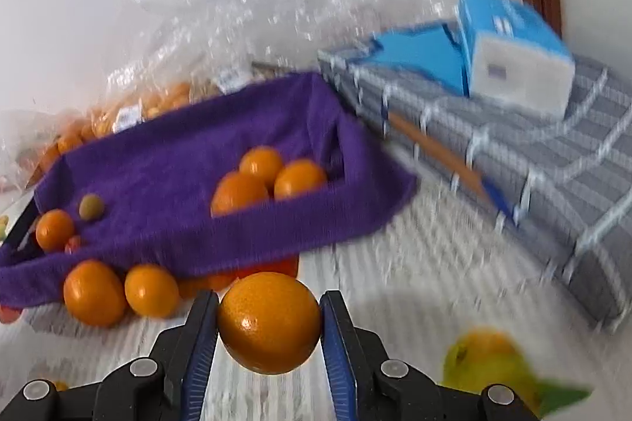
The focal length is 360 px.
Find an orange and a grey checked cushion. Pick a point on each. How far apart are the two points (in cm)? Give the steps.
Orange: at (267, 318), depth: about 10.5 cm
Grey checked cushion: at (576, 165), depth: about 16.5 cm
Difference in the image plane: about 20.3 cm
Depth difference = 16.5 - 10.5 = 6.0 cm
Total distance = sqrt(difference in the image plane^2 + depth difference^2) = sqrt(20.3^2 + 6.0^2) = 21.2 cm
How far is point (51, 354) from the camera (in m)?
0.21
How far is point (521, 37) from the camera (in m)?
0.20
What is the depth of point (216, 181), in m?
0.30
